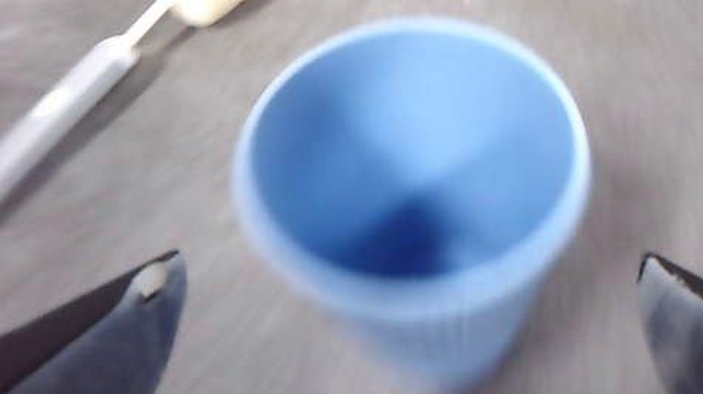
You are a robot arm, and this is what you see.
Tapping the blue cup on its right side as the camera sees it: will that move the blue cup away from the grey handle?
no
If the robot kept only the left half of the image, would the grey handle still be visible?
yes
